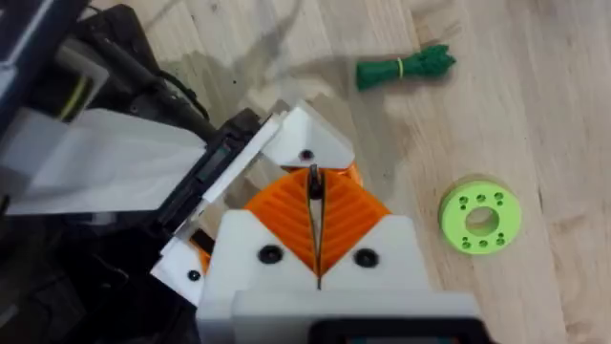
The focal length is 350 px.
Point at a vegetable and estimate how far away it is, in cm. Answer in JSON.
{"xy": [406, 66], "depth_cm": 36.3}
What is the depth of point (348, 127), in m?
0.405
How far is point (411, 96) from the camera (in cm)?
39.1
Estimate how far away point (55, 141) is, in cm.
14.3
